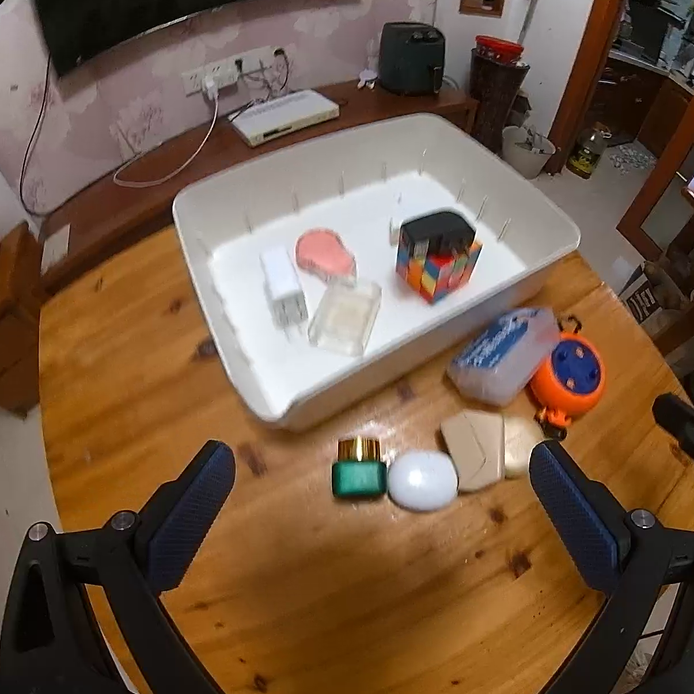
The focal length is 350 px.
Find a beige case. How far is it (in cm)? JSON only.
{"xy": [473, 456], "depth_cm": 23.6}
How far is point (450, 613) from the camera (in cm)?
20.7
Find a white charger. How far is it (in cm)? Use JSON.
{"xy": [281, 286], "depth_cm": 27.6}
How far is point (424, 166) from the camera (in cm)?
41.4
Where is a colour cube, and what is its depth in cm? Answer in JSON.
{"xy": [437, 262], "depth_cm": 28.3}
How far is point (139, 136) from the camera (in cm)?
87.8
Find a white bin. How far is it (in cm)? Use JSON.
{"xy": [545, 211], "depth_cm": 29.6}
